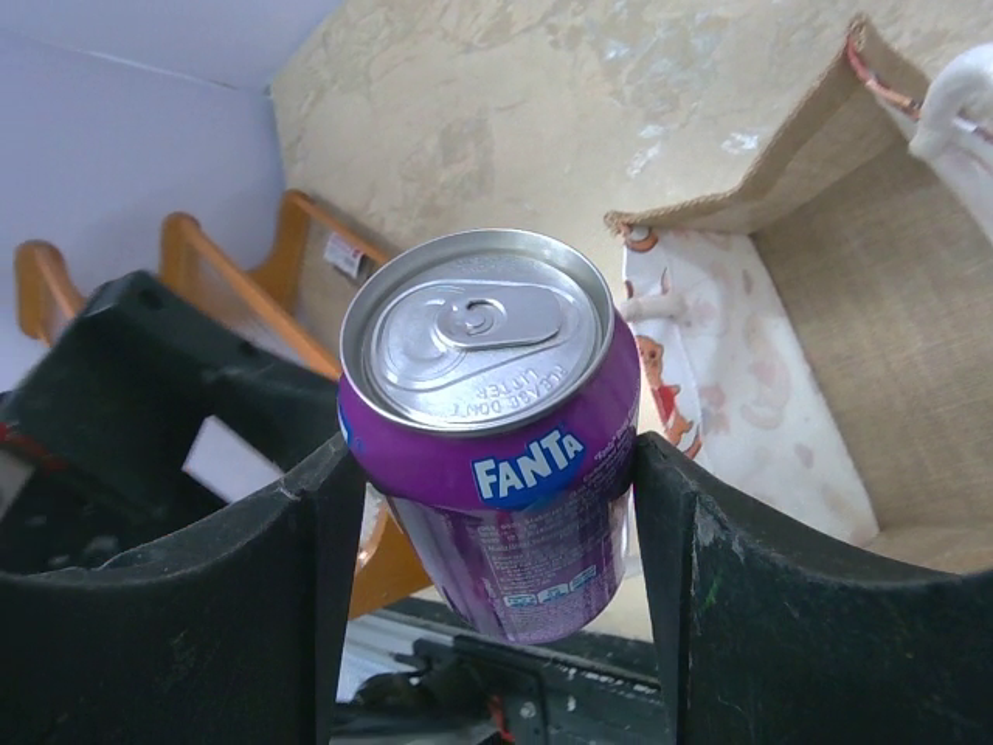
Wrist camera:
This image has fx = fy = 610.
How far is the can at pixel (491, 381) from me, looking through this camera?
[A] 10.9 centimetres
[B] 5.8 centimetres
A
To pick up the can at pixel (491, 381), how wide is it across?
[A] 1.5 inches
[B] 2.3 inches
B
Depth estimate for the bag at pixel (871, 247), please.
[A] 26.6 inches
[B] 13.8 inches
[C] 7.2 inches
B
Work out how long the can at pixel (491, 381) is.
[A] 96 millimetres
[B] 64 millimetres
A
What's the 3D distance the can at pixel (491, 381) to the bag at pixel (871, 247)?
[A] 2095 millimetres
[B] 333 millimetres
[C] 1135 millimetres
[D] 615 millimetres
B
